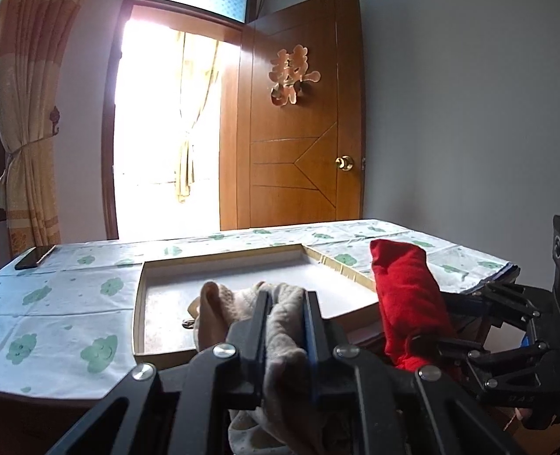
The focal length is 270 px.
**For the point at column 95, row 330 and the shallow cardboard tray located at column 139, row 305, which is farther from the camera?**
the shallow cardboard tray located at column 139, row 305

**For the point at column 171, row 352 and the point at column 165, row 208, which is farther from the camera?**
the point at column 165, row 208

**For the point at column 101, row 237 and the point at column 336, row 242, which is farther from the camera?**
the point at column 101, row 237

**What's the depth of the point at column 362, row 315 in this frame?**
27.6 cm

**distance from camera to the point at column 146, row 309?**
31.5 cm

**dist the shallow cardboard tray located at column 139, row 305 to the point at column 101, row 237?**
102.6 cm

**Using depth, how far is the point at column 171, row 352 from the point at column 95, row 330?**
14.7 cm

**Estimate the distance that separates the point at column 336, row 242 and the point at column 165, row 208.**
209.7 cm

